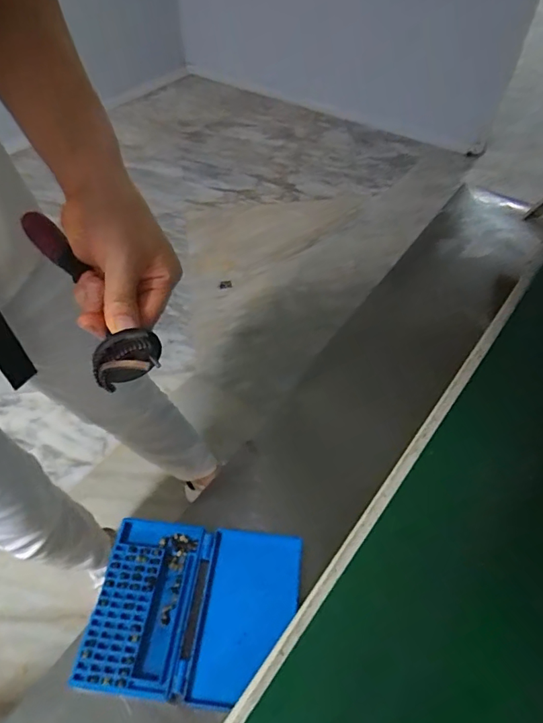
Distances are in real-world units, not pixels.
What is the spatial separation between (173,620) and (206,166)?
1956mm

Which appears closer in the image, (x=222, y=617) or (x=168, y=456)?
(x=222, y=617)

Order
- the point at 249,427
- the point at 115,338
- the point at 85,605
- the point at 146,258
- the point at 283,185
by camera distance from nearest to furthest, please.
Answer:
the point at 115,338
the point at 146,258
the point at 85,605
the point at 249,427
the point at 283,185

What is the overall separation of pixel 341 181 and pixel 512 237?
1519 millimetres

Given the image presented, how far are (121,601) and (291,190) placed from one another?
1.782 m

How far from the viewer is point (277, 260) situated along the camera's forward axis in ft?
5.718

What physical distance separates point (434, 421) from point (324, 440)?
0.849 ft

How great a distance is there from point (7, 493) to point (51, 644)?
513 mm

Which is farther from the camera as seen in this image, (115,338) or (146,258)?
(146,258)

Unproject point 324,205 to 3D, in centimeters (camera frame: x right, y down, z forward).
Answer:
(21.4, -63.6, 188.8)

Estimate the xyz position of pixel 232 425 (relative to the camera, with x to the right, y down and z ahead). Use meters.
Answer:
(-0.111, 0.180, 1.314)

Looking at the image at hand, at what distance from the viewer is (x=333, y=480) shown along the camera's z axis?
45.8 cm

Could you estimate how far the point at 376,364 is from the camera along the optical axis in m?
0.458

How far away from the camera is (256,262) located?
172.8cm

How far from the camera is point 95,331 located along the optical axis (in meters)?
0.310

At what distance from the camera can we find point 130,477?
1.132 metres

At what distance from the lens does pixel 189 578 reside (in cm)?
31.2

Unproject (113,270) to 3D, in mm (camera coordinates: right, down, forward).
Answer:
(-104, -61, 308)

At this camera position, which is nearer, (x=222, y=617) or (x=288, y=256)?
(x=222, y=617)

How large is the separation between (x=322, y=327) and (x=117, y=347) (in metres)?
1.339

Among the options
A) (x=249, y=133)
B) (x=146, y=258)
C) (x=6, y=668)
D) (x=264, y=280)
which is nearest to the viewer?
(x=146, y=258)

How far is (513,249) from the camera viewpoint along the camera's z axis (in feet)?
1.742

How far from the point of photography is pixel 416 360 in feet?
1.469
